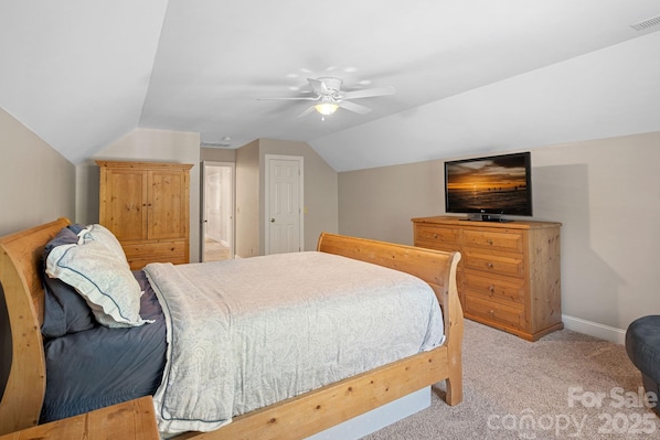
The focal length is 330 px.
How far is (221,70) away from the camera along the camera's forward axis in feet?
9.32

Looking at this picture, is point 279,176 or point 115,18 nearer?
point 115,18

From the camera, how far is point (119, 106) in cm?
308

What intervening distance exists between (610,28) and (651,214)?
5.39 feet

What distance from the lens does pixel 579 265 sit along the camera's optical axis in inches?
130

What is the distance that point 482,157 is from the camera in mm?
3730

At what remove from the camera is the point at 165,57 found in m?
2.56

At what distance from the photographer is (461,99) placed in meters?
3.59

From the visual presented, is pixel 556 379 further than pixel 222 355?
Yes

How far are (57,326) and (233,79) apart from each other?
8.17 feet

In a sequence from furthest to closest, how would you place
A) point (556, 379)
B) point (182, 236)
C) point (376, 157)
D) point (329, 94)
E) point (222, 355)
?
1. point (376, 157)
2. point (182, 236)
3. point (329, 94)
4. point (556, 379)
5. point (222, 355)

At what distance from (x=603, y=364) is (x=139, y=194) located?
5048 mm

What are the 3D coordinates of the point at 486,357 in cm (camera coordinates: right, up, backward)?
(131, -116, -277)

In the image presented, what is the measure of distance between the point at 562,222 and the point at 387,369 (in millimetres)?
2699

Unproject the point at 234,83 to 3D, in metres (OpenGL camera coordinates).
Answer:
(-0.92, 1.33, -3.16)

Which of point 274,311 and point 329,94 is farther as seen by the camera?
point 329,94

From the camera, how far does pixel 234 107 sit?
13.0 feet

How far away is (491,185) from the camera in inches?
142

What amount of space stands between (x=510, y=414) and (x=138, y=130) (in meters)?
5.43

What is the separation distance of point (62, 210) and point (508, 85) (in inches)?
188

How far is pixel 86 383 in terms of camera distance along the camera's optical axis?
127 centimetres

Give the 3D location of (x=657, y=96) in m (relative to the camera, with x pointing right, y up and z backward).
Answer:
(2.57, 0.97, -2.58)

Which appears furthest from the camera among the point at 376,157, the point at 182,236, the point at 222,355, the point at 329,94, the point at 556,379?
the point at 376,157
